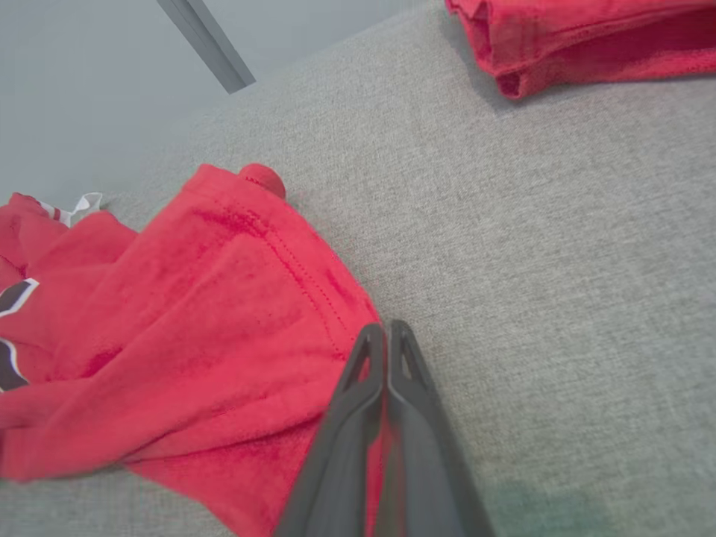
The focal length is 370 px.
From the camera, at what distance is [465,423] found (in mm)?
105

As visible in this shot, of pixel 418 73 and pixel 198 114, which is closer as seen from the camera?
pixel 418 73

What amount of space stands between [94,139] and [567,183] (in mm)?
800

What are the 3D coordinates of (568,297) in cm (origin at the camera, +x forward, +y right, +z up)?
(11.3, 6.7, -0.9)

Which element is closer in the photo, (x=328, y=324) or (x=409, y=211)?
(x=328, y=324)

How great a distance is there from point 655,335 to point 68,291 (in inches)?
8.58

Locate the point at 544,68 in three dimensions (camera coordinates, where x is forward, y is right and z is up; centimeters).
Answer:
(15.4, 7.7, 8.3)

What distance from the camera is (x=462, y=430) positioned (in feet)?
0.332

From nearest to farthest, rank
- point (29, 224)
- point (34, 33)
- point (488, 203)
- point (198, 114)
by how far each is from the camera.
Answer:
point (488, 203)
point (29, 224)
point (198, 114)
point (34, 33)

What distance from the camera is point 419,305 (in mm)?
131

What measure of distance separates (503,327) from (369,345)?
0.049 m

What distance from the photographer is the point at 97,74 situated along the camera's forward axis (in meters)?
0.596

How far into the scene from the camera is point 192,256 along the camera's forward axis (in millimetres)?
150

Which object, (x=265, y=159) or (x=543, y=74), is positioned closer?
(x=543, y=74)

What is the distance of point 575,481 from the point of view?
8.8 cm

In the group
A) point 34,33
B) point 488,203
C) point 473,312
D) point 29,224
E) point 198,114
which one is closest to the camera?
point 473,312

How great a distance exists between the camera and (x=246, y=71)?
23.30 inches

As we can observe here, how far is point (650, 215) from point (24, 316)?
0.240 meters

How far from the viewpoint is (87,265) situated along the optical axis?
0.177 metres

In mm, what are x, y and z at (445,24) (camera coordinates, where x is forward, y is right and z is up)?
(239, 55, 153)

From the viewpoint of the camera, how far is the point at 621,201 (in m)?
0.124

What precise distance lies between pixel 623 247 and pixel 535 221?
0.029m

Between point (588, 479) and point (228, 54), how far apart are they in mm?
656
